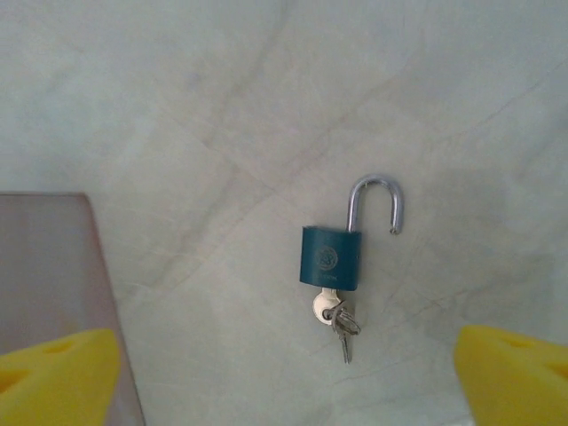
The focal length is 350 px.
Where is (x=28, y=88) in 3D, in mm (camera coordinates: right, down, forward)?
(-181, -91, 249)

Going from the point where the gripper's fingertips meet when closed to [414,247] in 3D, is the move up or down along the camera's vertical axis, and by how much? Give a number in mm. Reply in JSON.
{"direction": "up", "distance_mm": 22}

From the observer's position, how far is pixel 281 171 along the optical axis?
163mm

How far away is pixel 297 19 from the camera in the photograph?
0.156 meters

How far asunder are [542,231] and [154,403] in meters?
0.217

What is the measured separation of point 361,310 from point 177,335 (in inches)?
4.26

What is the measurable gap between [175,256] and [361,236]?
0.345 ft

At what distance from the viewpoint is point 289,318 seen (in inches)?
6.50

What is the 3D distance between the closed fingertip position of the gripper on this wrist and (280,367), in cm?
8.5

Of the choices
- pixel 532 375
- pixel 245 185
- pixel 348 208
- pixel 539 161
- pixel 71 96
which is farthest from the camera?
pixel 71 96

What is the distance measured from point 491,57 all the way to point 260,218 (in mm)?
113

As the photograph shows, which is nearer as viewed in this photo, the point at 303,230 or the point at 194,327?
the point at 303,230

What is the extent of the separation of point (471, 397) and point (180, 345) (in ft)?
0.504

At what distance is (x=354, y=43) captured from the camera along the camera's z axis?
0.478ft

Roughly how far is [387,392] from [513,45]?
142 mm

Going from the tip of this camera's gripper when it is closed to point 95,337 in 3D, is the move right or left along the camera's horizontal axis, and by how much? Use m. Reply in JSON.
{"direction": "left", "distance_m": 0.047}

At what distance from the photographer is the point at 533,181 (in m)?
0.120

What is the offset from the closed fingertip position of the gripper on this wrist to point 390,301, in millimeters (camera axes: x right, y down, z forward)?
(44, 1, 51)

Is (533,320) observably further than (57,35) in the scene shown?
No

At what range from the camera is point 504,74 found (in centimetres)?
12.3

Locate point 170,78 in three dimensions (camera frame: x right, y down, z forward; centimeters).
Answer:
(-6.0, -7.4, 19.0)

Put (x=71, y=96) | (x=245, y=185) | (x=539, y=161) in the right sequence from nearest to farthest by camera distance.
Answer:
(x=539, y=161), (x=245, y=185), (x=71, y=96)

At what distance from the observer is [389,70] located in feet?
0.460

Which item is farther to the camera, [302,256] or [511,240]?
[302,256]

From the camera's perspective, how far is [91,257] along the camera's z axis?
0.714 feet

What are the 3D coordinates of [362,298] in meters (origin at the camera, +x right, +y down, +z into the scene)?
(0.035, 0.036, 0.149)

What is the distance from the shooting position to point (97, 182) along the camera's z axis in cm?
22.1
